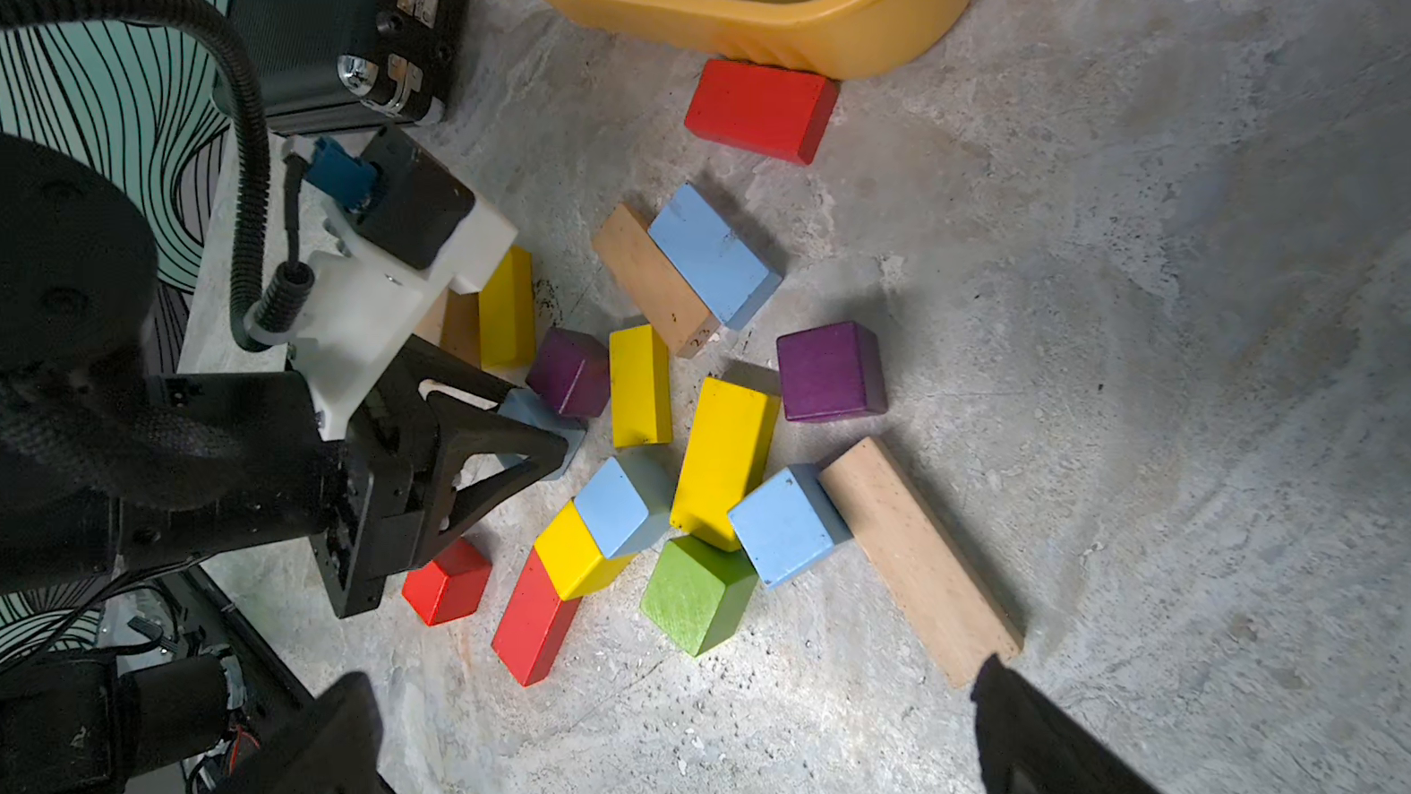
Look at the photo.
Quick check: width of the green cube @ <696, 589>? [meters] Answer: Approximately 0.039 meters
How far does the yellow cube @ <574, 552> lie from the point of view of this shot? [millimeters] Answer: Approximately 261 millimeters
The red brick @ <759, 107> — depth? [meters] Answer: Approximately 0.253 meters
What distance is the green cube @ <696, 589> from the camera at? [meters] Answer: Approximately 0.227 meters
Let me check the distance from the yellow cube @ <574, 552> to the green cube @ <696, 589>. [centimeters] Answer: Approximately 6.1 centimeters
